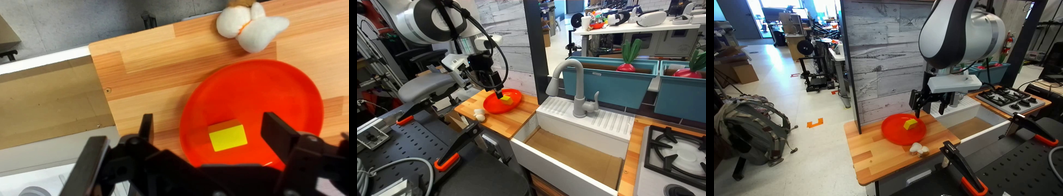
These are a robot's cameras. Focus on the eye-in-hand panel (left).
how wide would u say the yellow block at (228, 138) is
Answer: 42 mm
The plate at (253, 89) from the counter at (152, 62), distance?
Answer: 136 mm
